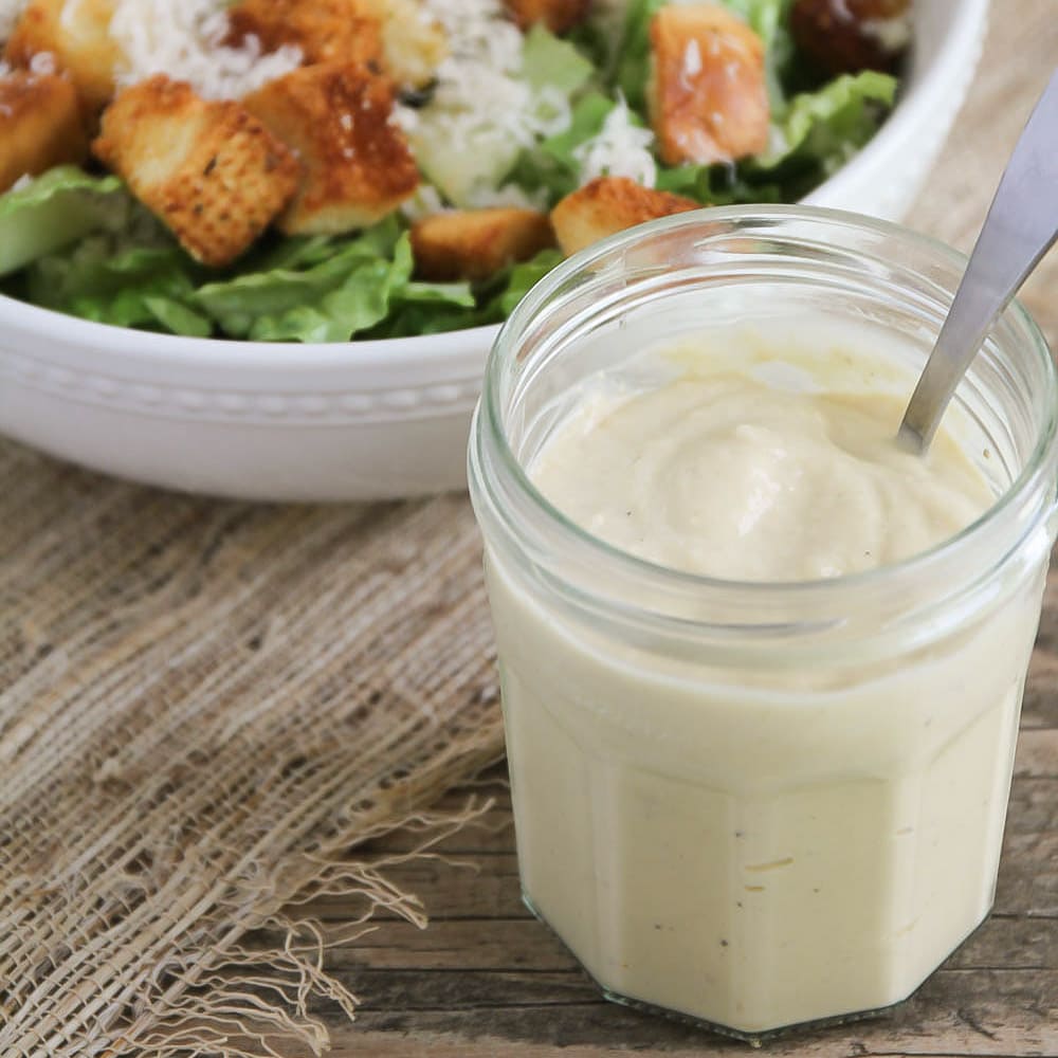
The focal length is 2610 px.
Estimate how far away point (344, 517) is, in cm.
44.6
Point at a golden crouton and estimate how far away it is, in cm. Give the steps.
Location: (198, 166)
Opposite edges: (113, 103), (270, 219)
Apparent size = √((270 - 113)² + (219 - 103)²) = 195 px
Real size ≈ 3.1 cm
Distance from the camera = focal length × real size / apparent size = 2610 × 3.1 / 195 = 41.5 cm
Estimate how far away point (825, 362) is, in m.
0.37
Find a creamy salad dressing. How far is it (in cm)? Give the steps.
Location: (756, 761)
Opposite edges: (735, 343), (772, 1025)
Apparent size = √((772 - 735)² + (1025 - 343)²) = 683 px
Real size ≈ 9.1 cm
Distance from the camera = focal length × real size / apparent size = 2610 × 9.1 / 683 = 34.8 cm
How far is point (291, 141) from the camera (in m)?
0.43
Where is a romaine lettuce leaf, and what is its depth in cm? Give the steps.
Location: (312, 293)
Opposite edges: (213, 318), (409, 270)
Apparent size = √((409 - 213)² + (318 - 270)²) = 202 px
Real size ≈ 3.3 cm
Distance from the camera = focal length × real size / apparent size = 2610 × 3.3 / 202 = 42.6 cm
